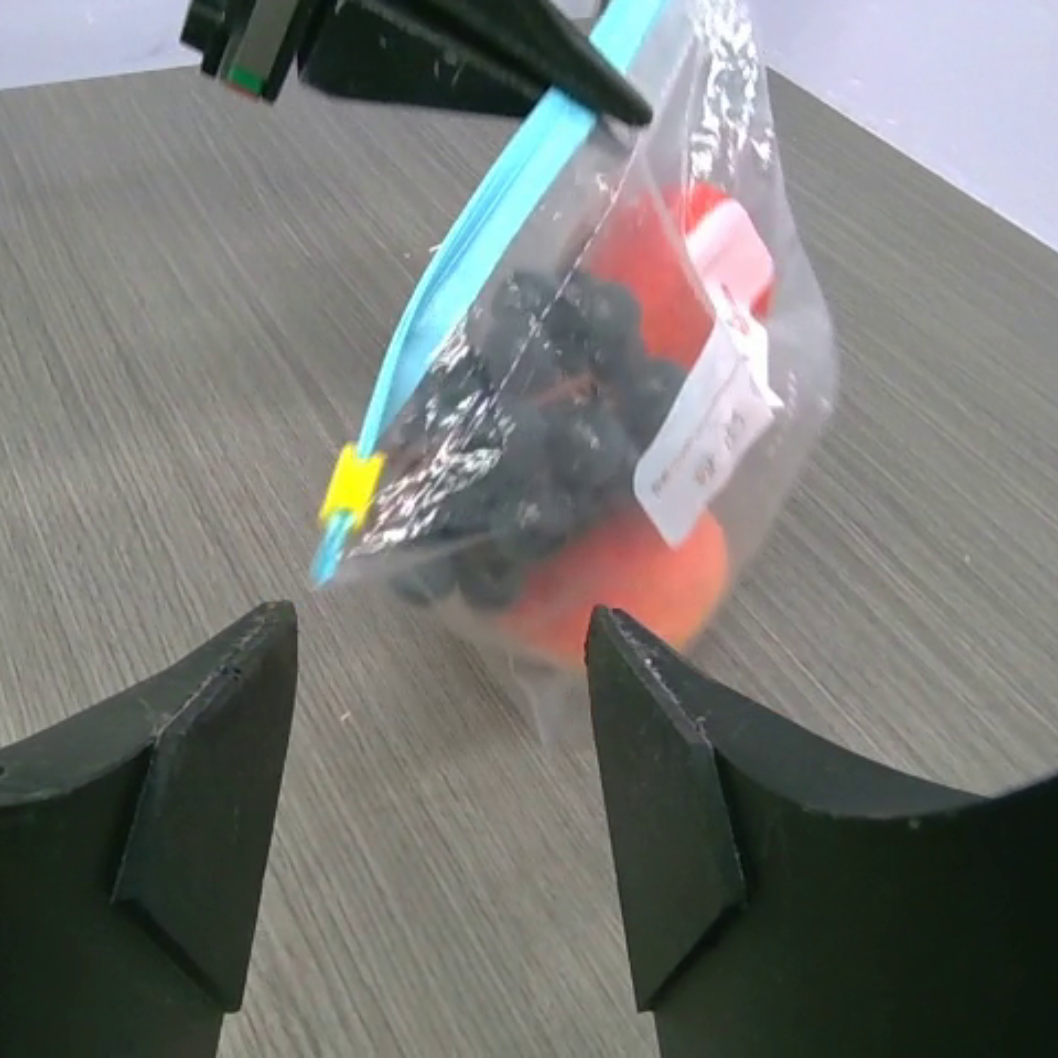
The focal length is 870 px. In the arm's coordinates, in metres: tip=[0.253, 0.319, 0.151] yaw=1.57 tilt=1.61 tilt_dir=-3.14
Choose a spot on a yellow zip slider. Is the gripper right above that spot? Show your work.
Yellow zip slider: pixel (353, 474)
Spot straight below the gripper: (388, 900)
Gap right in the picture ≈ -0.017 m
Gap up in the picture ≈ 0.037 m
Picture right, in the arm's axes = (cos(yaw), sin(yaw)) = (cos(1.57), sin(1.57)) = (0.001, 1.000)
Picture up, in the arm's axes = (-sin(yaw), cos(yaw)) = (-1.000, 0.001)
Move = gap right * picture right + gap up * picture up = -0.017 * (0.001, 1.000) + 0.037 * (-1.000, 0.001) = (-0.037, -0.017) m
New position = tip + move = (0.253, 0.319) + (-0.037, -0.017) = (0.216, 0.302) m
Distance to move = sqrt((-0.037)^2 + (-0.017)^2) = 0.041 m
Lined up (within 0.02 m)? 0.041 >= 0.02, so no
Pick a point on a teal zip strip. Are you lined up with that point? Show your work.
Teal zip strip: pixel (560, 122)
Spot straight below the gripper: (388, 900)
Gap right in the picture ≈ 0.021 m
Gap up in the picture ≈ 0.110 m
Picture right, in the arm's axes = (cos(yaw), sin(yaw)) = (cos(1.57), sin(1.57)) = (0.001, 1.000)
Picture up, in the arm's axes = (-sin(yaw), cos(yaw)) = (-1.000, 0.001)
Move = gap right * picture right + gap up * picture up = 0.021 * (0.001, 1.000) + 0.110 * (-1.000, 0.001) = (-0.110, 0.021) m
New position = tip + move = (0.253, 0.319) + (-0.110, 0.021) = (0.143, 0.340) m
Distance to move = sqrt((-0.110)^2 + 0.021^2) = 0.112 m
Lined up (within 0.02 m)? 0.112 >= 0.02, so no
